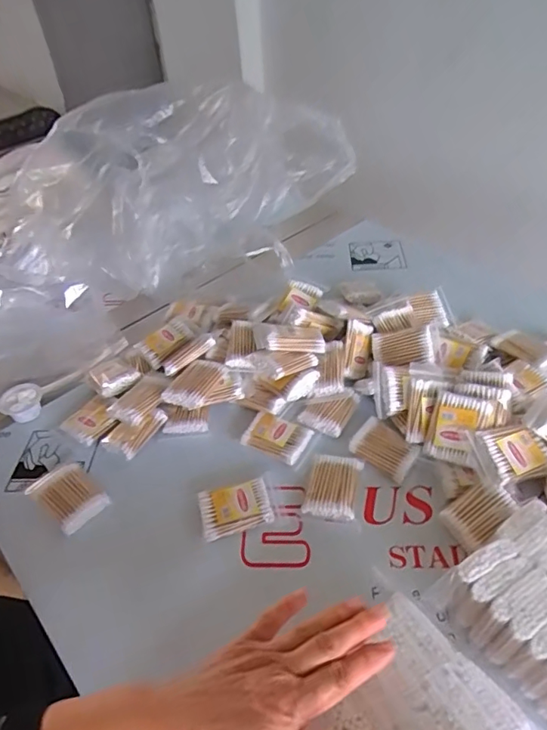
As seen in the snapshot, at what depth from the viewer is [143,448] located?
608 millimetres

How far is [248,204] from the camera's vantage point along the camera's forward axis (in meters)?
0.823

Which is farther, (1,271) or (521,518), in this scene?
(1,271)

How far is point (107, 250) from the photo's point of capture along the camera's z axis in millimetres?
725

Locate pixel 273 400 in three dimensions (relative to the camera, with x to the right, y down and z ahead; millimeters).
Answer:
(0, 43, 621)

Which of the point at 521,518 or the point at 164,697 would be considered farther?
the point at 521,518

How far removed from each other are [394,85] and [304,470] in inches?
33.70

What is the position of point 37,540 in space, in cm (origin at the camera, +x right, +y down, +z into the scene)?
(-25.5, 19.0, 54.1)

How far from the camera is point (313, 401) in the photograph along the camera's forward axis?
2.038ft

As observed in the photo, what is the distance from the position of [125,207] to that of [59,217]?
10.7cm

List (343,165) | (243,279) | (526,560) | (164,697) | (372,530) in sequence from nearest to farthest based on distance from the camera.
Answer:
(164,697) < (526,560) < (372,530) < (243,279) < (343,165)

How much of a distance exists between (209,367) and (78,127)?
441 millimetres

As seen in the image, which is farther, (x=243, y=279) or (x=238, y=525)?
(x=243, y=279)

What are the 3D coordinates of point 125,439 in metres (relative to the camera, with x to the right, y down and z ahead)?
(-0.176, 0.089, 0.597)

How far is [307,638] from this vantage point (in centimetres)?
34.7

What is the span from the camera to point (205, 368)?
639 mm

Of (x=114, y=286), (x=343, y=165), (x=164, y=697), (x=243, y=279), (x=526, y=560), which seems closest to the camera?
(x=164, y=697)

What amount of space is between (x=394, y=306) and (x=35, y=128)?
0.890 metres

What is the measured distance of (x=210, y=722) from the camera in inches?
11.71

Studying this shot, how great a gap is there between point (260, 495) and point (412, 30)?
96.9 centimetres

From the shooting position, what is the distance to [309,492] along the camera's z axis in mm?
538

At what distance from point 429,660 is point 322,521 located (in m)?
0.177

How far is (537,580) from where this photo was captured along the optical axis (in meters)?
0.400
